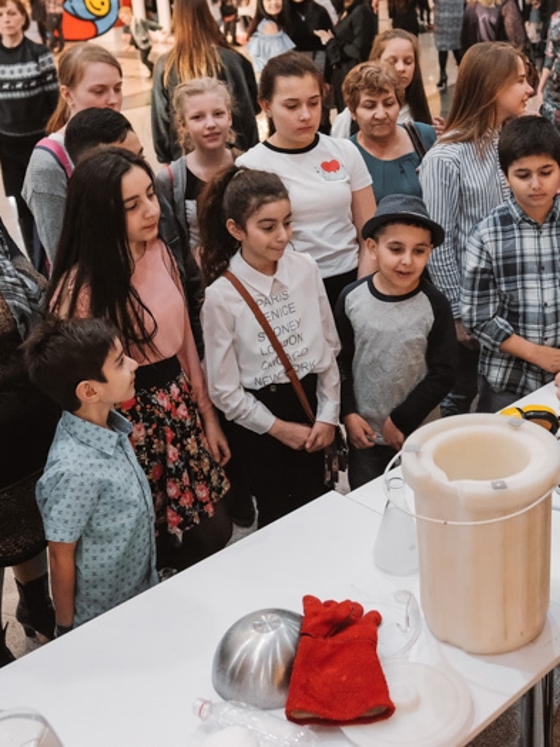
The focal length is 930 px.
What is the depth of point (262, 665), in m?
1.51
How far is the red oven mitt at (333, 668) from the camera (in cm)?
148.6
